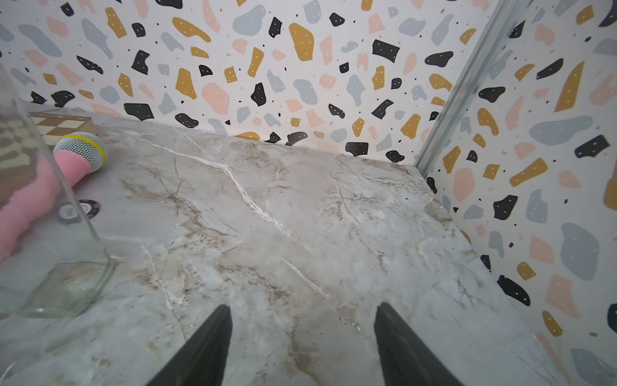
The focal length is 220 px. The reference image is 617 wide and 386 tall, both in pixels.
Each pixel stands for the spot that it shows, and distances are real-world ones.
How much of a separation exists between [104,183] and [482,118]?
63.9 centimetres

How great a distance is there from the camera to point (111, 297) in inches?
7.89

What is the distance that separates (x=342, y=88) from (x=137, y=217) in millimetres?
412

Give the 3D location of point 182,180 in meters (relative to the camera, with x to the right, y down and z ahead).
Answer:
(-0.189, -0.017, 0.335)

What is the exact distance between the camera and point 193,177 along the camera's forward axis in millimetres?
345

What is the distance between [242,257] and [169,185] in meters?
0.165

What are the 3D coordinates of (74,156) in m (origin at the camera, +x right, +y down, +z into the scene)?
(-0.294, -0.042, 0.276)

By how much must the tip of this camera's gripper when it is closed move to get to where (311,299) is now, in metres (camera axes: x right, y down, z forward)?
(0.008, 0.058, 0.138)

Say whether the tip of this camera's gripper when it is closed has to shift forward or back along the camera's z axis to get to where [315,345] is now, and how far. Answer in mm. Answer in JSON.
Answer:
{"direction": "forward", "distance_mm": 106}

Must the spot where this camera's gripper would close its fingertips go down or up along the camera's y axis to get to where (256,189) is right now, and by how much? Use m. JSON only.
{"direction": "up", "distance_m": 0.054}

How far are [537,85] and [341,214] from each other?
0.349 m

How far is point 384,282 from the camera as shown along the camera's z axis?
0.864 feet

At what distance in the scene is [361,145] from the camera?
0.522m

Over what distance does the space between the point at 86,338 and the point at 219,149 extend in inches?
12.19

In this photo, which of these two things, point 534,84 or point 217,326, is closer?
point 217,326

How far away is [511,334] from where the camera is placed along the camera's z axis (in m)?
0.243

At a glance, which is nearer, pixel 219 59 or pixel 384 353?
pixel 384 353

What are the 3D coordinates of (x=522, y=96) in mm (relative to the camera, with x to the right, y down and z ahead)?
(350, -142, 345)

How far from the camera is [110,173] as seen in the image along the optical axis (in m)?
0.318

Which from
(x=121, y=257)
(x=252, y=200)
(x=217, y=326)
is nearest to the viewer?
(x=217, y=326)

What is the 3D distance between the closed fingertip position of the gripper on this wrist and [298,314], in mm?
140

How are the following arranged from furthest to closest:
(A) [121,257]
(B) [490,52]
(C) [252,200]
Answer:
(B) [490,52], (C) [252,200], (A) [121,257]

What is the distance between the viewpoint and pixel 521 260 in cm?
31.6

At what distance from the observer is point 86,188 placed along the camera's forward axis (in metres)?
0.289

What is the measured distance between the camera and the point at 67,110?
16.54 inches

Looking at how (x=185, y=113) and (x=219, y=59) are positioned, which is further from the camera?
(x=185, y=113)

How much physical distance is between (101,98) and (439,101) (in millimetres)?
723
